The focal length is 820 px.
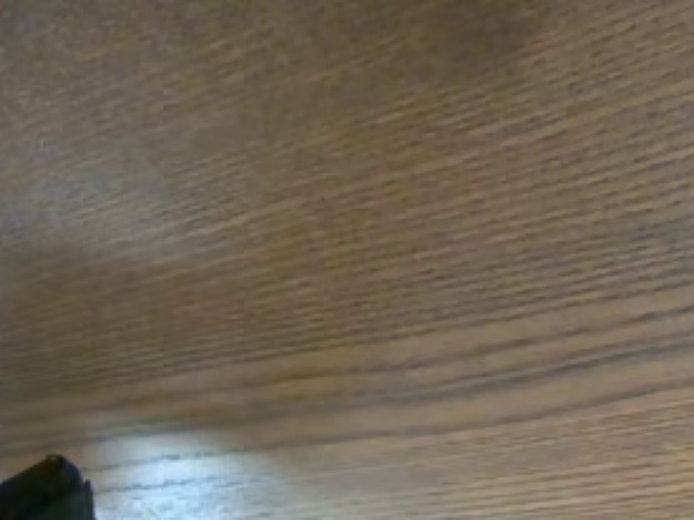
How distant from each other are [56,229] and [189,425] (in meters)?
0.06

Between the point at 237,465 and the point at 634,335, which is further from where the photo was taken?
the point at 237,465

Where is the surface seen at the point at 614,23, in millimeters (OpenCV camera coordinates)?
(51, -45, 147)

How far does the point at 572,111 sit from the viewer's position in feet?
0.52

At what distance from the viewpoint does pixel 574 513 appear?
0.674 feet

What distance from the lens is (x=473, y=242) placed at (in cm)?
18.0

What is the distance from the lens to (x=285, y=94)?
181mm

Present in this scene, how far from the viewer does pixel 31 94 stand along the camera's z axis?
0.679 feet

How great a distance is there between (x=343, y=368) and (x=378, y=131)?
65 mm

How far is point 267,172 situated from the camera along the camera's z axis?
0.629ft

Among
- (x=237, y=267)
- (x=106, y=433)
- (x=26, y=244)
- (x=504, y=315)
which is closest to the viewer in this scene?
(x=504, y=315)

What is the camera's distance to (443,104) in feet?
0.55

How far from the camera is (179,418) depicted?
24.1 cm

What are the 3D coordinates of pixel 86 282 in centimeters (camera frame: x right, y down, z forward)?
(-6.7, 0.5, 22.9)

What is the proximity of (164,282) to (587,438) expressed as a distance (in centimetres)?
11.3

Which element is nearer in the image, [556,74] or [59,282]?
[556,74]

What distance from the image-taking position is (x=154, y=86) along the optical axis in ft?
0.63

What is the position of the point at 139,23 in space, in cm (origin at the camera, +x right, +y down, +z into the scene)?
(-4.5, -5.3, 18.7)

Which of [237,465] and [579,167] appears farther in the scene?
[237,465]

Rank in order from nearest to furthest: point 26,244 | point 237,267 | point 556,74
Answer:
point 556,74
point 237,267
point 26,244

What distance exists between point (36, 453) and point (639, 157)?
0.21 meters

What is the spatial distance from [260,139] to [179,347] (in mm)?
69

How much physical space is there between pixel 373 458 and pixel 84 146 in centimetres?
10.7
